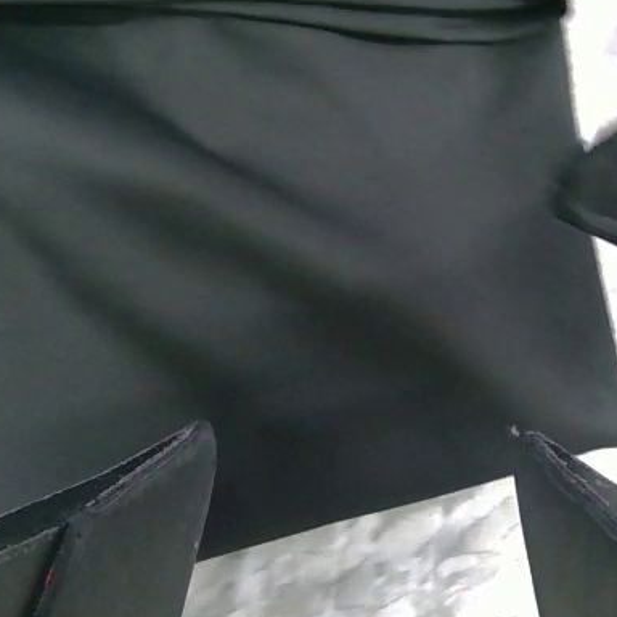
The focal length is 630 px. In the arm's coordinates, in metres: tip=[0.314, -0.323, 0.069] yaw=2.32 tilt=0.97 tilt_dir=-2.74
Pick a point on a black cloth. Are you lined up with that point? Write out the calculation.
Black cloth: at (246, 204)
Spot straight below the gripper: (296, 426)
Error right in the picture: about -0.017 m
Error up in the picture: about 0.067 m
Picture right, in the arm's axes = (cos(yaw), sin(yaw)) = (cos(2.32), sin(2.32)) = (-0.681, 0.732)
Picture up, in the arm's axes = (-sin(yaw), cos(yaw)) = (-0.732, -0.681)
Move = error right * picture right + error up * picture up = -0.017 * (-0.681, 0.732) + 0.067 * (-0.732, -0.681) = (-0.037, -0.058) m
New position = tip + move = (0.314, -0.323) + (-0.037, -0.058) = (0.277, -0.381) m
Distance to move = sqrt((-0.037)^2 + (-0.058)^2) = 0.069 m
Lined up (within 0.02 m)? 0.069 >= 0.02, so no
